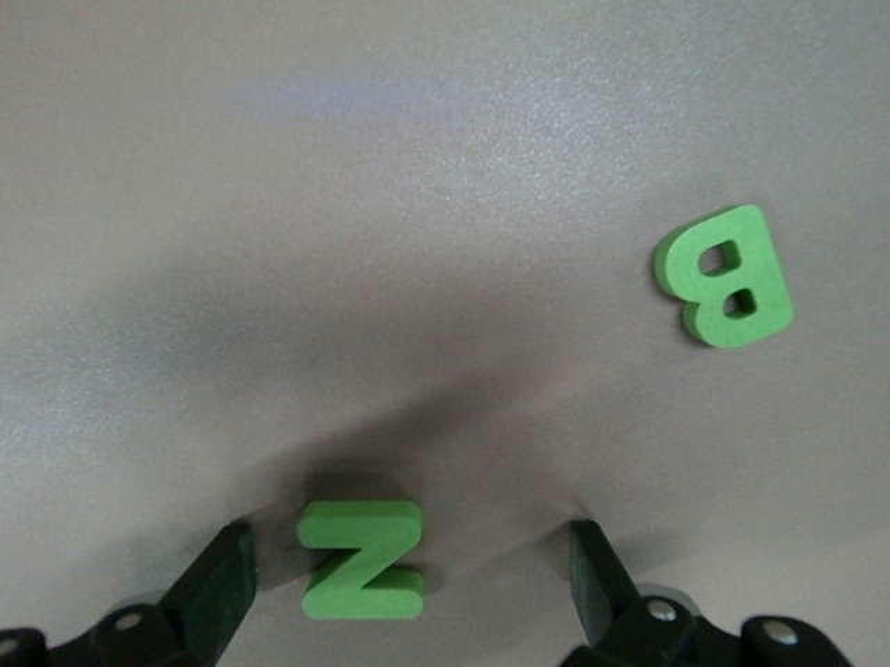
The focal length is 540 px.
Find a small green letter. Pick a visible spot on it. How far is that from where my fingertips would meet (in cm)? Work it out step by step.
Where the fingertips would meet: pixel (412, 531), depth ≈ 16.4 cm
Small green letter: pixel (737, 306), depth ≈ 13.0 cm
Ahead = object depth - fingertip depth = 13.0 - 16.4 = -3.4 cm
Right of the fingertips ≈ 8.1 cm
Down from the fingertips ≈ -6.7 cm
Straight-line distance = sqrt(ahead^2 + right^2 + down^2) = sqrt((-3.4)^2 + 8.1^2 + (-6.7)^2) = 11.0 cm
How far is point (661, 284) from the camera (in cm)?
12.8
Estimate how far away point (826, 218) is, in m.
0.13
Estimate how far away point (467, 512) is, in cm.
14.1
